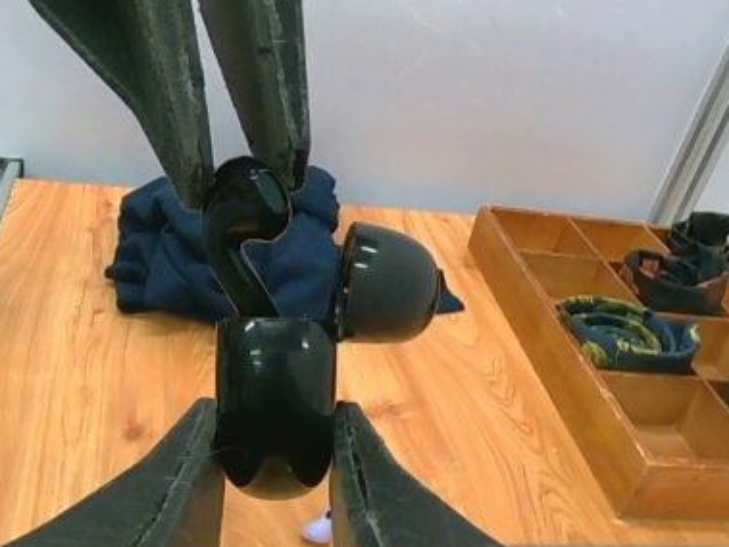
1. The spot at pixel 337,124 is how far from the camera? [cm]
approx. 77.3 cm
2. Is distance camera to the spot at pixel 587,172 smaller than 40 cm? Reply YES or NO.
NO
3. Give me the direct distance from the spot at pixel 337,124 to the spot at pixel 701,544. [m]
approx. 0.501 m
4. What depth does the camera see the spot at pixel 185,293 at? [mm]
approx. 533 mm
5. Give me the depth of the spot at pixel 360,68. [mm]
approx. 750 mm
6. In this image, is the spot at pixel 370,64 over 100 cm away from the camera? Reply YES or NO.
NO
